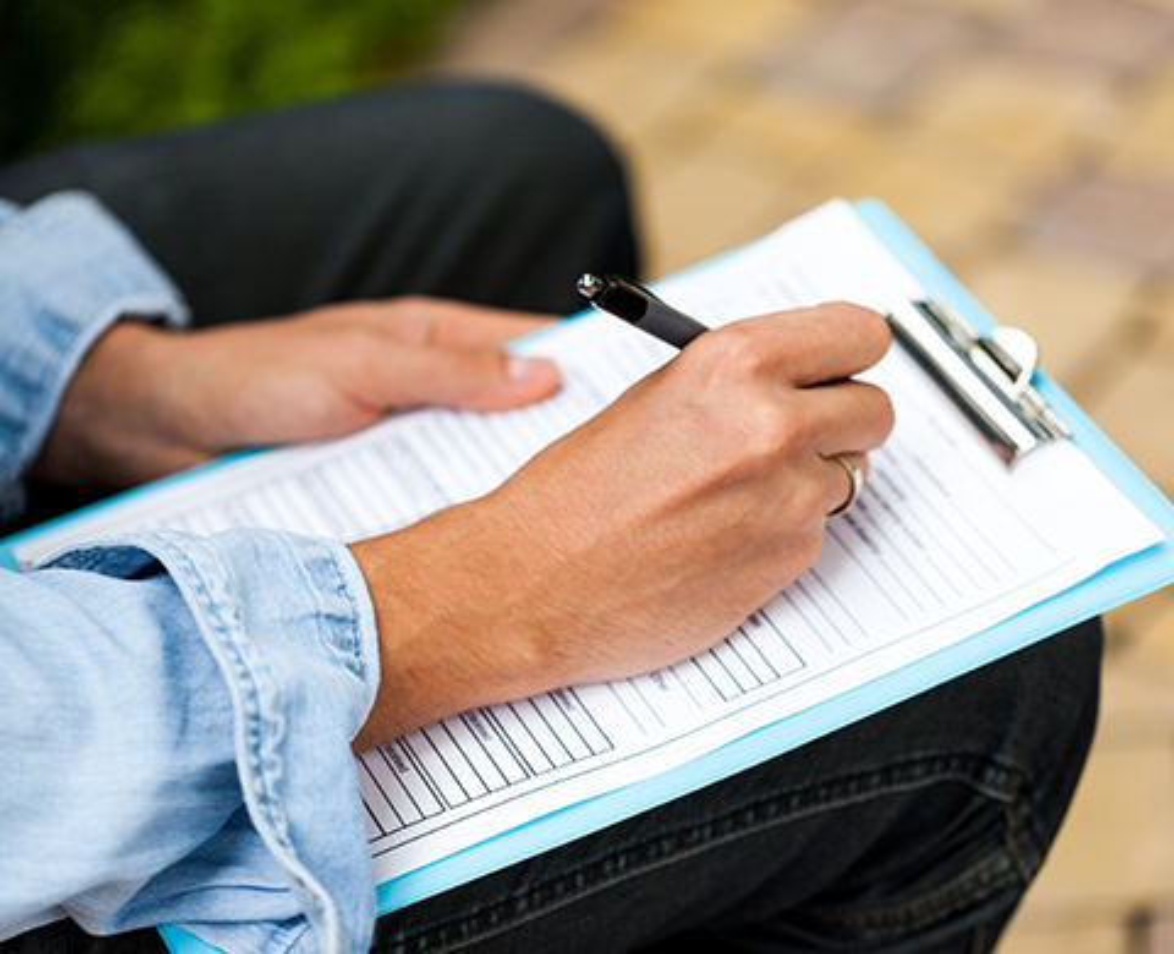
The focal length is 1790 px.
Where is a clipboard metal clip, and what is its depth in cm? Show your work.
Location: (982, 375)
Edge pixels: (901, 302), (1065, 439)
Span in pixels = √((1065 − 901)² + (439 − 302)²) = 214 px
Physical span ≈ 6.0 cm
Distance = focal length × physical span ÷ span in pixels = 1790 × 6.0 ÷ 214 = 50.2 cm
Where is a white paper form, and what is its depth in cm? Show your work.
Location: (781, 654)
Edge pixels: (18, 556), (1123, 497)
Span in pixels = √((1123 − 18)² + (556 − 497)²) = 1107 px
Physical span ≈ 29.6 cm
Distance = focal length × physical span ÷ span in pixels = 1790 × 29.6 ÷ 1107 = 47.9 cm
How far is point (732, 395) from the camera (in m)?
0.456
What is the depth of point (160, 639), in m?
0.423
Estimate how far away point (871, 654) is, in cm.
46.4
